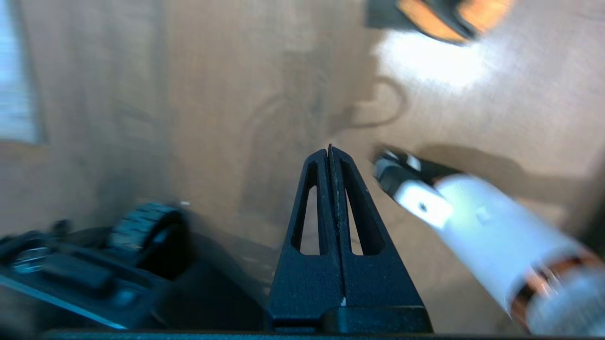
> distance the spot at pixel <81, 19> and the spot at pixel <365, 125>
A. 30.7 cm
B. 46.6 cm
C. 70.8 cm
B
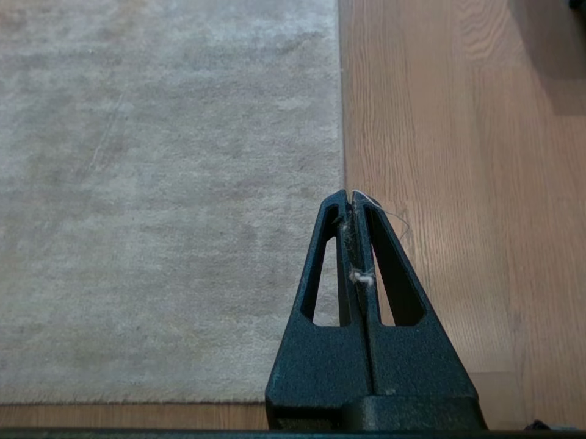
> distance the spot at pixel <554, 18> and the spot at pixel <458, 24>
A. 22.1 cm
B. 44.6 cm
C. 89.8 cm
A
